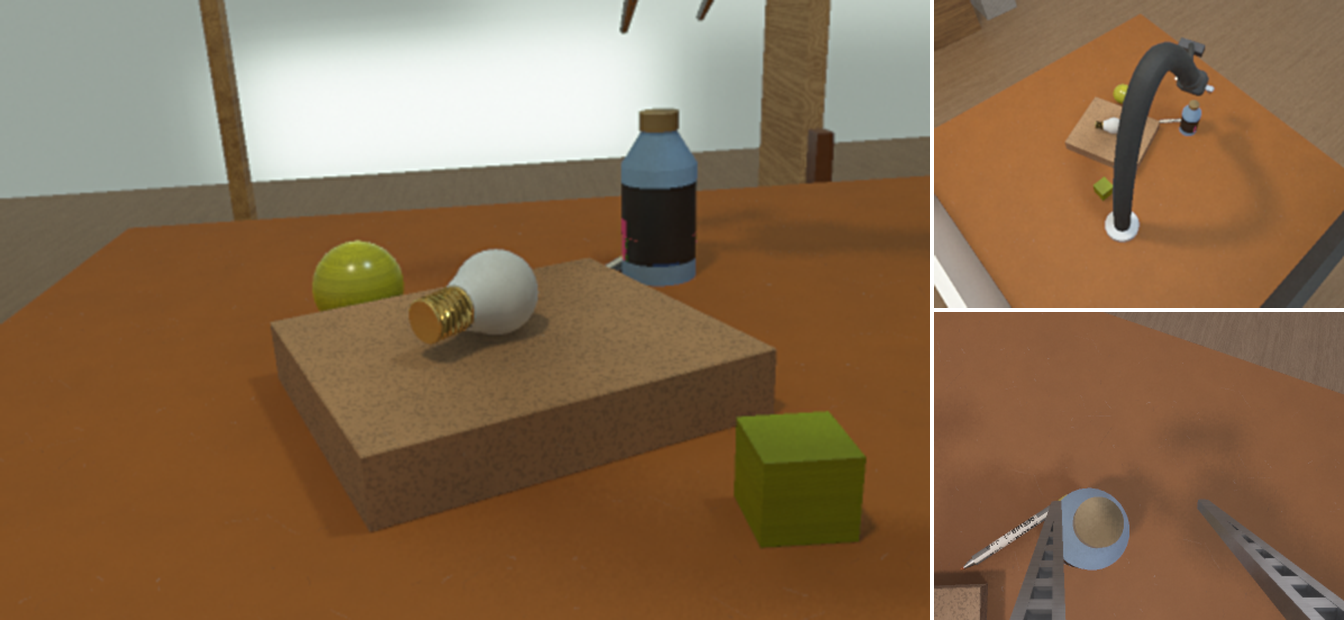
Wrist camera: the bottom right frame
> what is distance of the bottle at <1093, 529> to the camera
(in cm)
20.5
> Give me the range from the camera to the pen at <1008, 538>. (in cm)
29.5
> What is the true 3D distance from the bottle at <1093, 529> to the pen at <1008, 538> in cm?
13.2
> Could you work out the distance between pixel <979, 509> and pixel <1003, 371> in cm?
15.6
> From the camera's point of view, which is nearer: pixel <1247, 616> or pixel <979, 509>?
pixel <979, 509>
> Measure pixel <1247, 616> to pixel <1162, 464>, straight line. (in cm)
15.4
